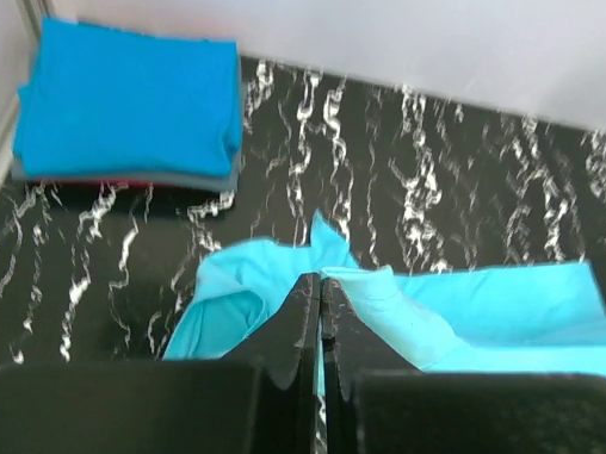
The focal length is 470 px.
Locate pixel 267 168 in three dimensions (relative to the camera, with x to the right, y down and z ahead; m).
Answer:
(-0.045, -0.077, 0.614)

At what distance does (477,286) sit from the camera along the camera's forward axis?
0.585m

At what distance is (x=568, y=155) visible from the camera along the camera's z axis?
0.751m

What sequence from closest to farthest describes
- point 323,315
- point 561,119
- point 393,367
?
point 393,367 < point 323,315 < point 561,119

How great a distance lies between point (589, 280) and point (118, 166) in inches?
24.77

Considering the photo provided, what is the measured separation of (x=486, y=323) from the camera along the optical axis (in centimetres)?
56.1

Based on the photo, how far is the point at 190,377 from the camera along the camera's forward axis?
3.4 centimetres

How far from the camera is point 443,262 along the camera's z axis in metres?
0.595

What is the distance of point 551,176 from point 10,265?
2.437 feet

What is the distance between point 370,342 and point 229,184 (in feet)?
1.570

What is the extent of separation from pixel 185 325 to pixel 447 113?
1.715 feet

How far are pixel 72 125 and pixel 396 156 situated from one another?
0.417m

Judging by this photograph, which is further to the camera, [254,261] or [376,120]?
[376,120]

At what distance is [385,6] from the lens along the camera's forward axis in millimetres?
623

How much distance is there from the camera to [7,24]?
23.26 inches

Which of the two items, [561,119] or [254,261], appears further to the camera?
[561,119]

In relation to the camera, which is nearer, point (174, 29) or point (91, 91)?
point (91, 91)

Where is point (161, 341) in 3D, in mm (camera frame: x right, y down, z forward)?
(-143, 117, 480)

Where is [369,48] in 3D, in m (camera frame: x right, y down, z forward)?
(0.099, -0.265, 0.685)

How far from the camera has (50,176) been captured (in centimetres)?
51.3

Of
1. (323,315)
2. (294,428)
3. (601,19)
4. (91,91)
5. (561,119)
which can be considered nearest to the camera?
(294,428)

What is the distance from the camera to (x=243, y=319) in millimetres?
498

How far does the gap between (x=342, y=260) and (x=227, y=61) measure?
0.972 feet
